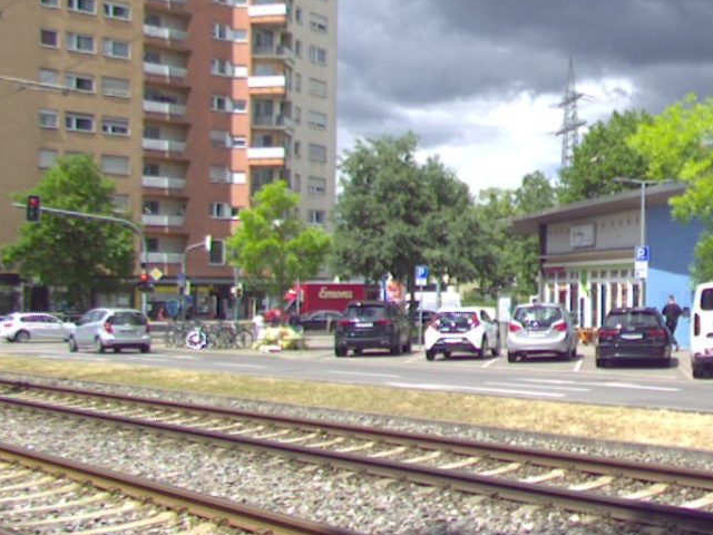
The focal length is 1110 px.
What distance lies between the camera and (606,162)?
68.1 m

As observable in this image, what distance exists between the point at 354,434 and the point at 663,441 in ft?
14.3

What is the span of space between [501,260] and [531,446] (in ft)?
128

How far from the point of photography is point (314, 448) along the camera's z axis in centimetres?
1162

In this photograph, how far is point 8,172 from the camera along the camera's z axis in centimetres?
8337

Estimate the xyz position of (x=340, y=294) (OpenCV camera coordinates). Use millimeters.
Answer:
(-817, 1855, 79916)

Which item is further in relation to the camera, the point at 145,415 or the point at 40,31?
the point at 40,31

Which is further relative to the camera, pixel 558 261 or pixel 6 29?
pixel 6 29

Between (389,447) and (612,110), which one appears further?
(612,110)

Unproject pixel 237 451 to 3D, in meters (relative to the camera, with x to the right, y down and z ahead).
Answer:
(-1.15, 1.83, 11.89)

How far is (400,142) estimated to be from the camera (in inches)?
1968

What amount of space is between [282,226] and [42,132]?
47947mm

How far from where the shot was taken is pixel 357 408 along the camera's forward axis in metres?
15.2

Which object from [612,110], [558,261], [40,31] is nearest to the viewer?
[558,261]

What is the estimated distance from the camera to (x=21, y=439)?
13.9 m

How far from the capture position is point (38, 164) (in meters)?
84.5

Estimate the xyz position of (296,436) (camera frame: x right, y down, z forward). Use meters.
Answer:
(-0.67, 2.00, 14.09)

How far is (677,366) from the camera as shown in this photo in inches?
1022

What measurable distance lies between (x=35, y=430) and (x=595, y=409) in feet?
22.5

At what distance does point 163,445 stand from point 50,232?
62464mm

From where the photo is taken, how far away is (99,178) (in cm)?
7760

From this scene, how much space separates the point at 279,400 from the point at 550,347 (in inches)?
545

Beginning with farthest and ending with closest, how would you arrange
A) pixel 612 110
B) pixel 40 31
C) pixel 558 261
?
pixel 40 31 > pixel 612 110 > pixel 558 261
